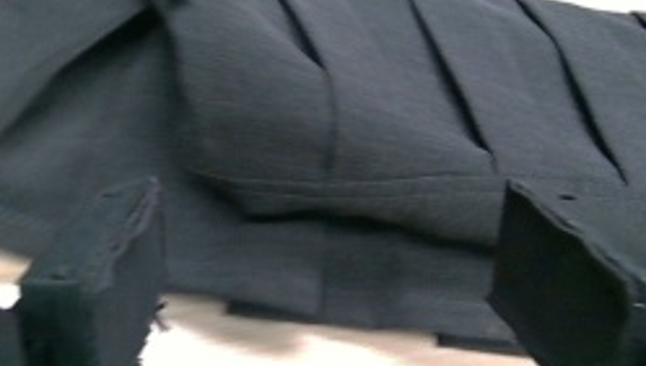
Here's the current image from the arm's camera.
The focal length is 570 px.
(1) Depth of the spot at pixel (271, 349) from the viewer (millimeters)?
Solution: 185 millimeters
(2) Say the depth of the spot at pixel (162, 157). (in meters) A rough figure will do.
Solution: 0.19 meters
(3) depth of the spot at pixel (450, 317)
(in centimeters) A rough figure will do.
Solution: 20 centimeters
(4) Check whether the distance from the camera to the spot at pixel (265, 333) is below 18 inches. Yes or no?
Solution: yes
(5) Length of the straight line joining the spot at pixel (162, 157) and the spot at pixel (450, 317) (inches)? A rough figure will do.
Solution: 4 inches
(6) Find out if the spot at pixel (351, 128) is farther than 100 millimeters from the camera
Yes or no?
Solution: yes
